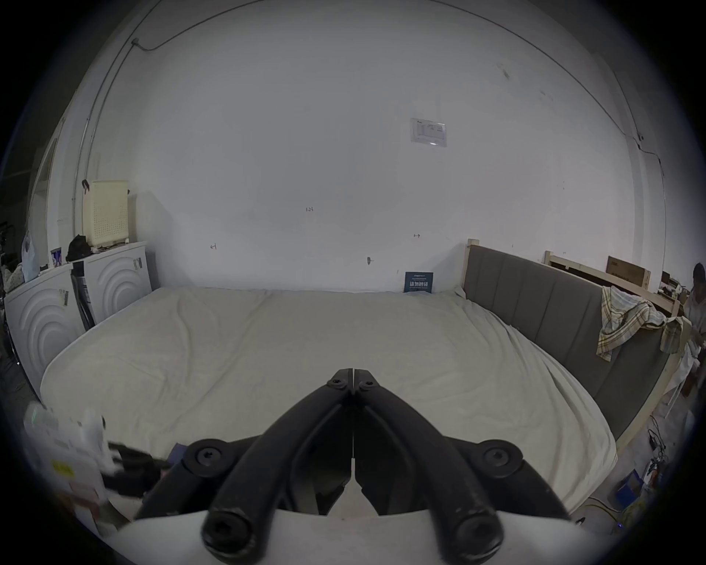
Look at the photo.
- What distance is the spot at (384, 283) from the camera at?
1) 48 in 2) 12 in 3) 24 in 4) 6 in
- 1)
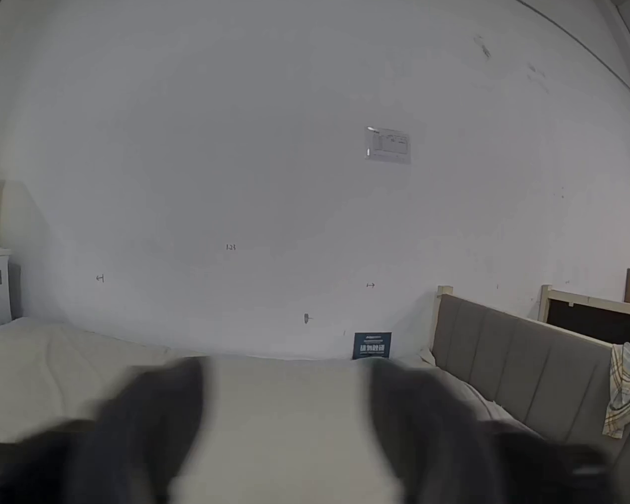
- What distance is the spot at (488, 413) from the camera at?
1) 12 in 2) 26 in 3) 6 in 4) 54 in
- 2)
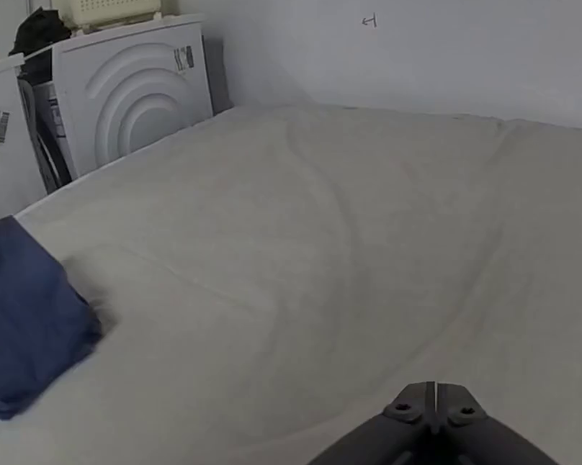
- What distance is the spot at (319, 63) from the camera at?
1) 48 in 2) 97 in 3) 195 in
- 1)
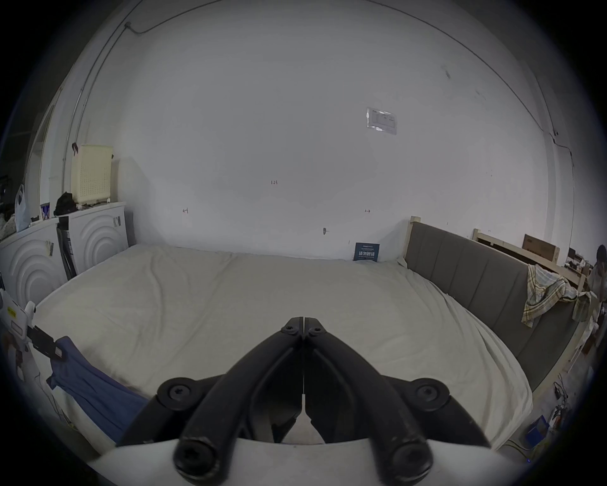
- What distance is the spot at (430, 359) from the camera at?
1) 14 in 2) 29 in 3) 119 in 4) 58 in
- 1)
